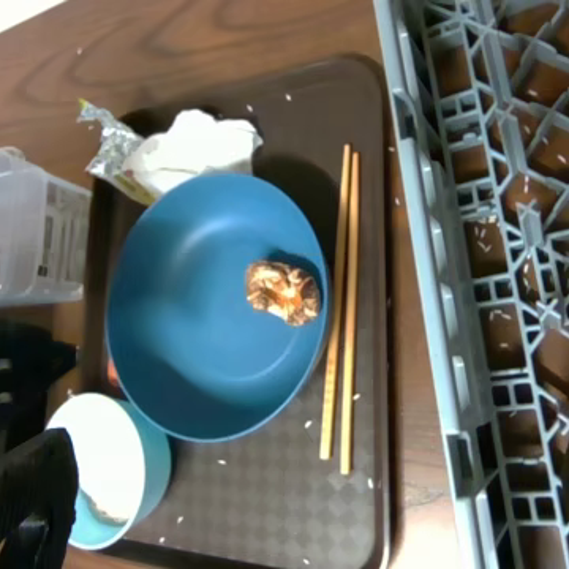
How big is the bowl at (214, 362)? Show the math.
True size: about 20.1 cm
Edges: (192, 440), (245, 175)
Size in pixels = sqrt((245 - 192)^2 + (440 - 175)^2) = 270 px
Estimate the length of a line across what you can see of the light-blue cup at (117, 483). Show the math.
True size: about 11.6 cm
Edges: (101, 396), (126, 531)
Size in pixels = sqrt((126 - 101)^2 + (531 - 396)^2) = 137 px
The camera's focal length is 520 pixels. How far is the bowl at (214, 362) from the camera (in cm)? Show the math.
Depth = focal length * true size / size in pixels = 520 * 20.1 / 270 = 38.7 cm
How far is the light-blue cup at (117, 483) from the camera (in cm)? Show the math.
Depth = focal length * true size / size in pixels = 520 * 11.6 / 137 = 44.0 cm
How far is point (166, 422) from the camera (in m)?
0.389
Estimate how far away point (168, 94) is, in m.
0.505
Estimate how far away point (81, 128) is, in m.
0.552
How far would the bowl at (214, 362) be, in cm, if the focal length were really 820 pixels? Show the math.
Depth = focal length * true size / size in pixels = 820 * 20.1 / 270 = 61.0 cm
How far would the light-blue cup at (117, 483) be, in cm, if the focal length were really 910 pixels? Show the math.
Depth = focal length * true size / size in pixels = 910 * 11.6 / 137 = 77.1 cm
